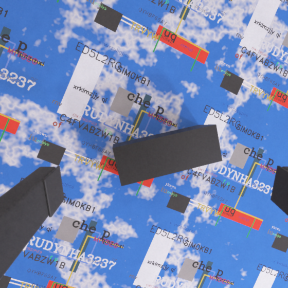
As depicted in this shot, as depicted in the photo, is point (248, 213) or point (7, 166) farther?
point (248, 213)

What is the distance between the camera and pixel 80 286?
9.76 inches

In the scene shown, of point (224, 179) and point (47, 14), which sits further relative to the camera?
point (224, 179)

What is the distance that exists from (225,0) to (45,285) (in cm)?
41.6

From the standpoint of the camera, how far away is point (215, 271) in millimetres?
272

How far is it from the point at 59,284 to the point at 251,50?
382 mm

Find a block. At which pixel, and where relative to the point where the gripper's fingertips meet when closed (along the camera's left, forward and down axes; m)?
(166, 153), offset (-0.012, 0.101, -0.010)

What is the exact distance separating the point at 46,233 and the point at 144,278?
138mm

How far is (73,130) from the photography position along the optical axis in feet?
0.755

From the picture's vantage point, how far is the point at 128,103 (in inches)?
9.28

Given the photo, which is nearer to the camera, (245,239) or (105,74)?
(105,74)

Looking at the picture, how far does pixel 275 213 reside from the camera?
0.908 feet

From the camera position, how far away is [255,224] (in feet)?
0.899

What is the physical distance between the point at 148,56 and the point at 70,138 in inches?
5.31

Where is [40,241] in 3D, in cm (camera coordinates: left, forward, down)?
(12.5, 23.6, 11.8)

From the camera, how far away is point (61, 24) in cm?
21.8

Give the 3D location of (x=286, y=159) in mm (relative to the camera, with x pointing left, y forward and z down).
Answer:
(-198, 271, 21)

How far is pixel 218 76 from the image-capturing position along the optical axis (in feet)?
0.813
